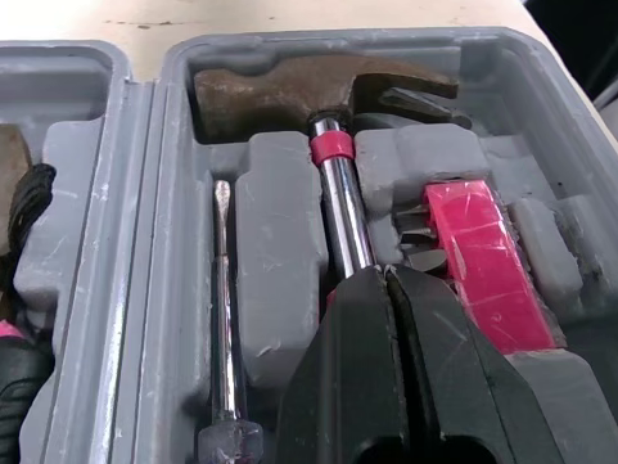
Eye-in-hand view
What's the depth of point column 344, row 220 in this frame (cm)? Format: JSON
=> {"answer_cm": 11.6}
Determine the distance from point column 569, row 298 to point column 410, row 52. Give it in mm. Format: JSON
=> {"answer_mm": 86}
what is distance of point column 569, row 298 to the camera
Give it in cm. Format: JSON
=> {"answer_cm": 11.0}
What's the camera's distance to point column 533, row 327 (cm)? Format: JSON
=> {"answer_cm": 9.9}
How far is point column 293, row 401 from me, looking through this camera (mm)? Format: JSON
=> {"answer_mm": 64}
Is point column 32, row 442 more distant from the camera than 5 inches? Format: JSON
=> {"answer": false}
